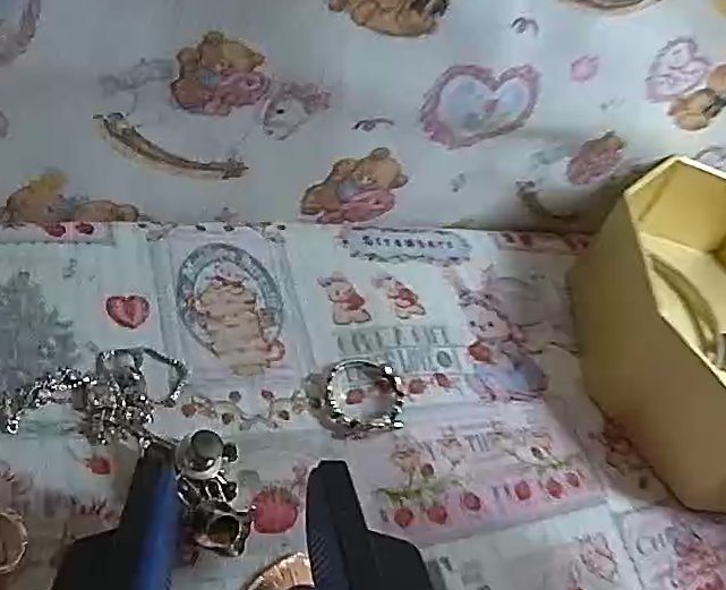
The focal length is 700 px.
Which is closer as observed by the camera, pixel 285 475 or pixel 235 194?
pixel 285 475

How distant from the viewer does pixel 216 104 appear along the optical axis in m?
0.153

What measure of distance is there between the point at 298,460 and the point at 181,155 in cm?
7.8

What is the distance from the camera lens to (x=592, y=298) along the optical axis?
21.3 centimetres

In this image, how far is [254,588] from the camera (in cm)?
13.0

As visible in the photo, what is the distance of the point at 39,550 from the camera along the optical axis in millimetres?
116

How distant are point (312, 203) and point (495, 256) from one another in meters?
0.065

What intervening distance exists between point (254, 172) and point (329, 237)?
1.24 inches

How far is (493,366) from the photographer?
193 millimetres

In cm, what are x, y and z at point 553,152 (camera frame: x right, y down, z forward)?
(6.0, -4.3, 20.8)

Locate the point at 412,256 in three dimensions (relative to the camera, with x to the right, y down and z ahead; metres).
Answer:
(0.015, -0.011, 0.203)

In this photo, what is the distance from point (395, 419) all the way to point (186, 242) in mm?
70

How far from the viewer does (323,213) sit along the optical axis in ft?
0.644

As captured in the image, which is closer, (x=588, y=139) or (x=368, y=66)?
(x=368, y=66)

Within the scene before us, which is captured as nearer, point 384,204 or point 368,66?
point 368,66

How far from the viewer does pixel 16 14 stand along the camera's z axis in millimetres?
116

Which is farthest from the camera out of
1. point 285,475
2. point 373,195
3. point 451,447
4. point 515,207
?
point 515,207

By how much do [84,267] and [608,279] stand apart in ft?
0.494

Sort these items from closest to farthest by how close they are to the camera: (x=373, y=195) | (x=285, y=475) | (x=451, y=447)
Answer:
(x=285, y=475)
(x=451, y=447)
(x=373, y=195)

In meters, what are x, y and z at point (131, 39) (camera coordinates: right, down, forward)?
(-0.046, -0.053, 0.131)

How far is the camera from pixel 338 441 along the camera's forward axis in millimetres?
160

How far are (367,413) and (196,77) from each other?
8.8 cm

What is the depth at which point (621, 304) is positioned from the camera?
0.197 m
